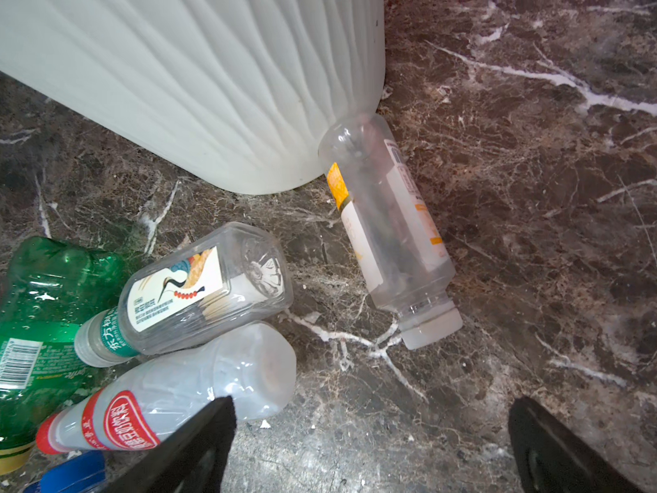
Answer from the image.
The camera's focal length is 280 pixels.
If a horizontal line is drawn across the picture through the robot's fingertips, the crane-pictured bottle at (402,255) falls above it.
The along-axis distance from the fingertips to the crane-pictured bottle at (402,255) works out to 3.4 inches.
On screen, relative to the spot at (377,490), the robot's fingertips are higher.
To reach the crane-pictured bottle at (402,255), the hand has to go right.
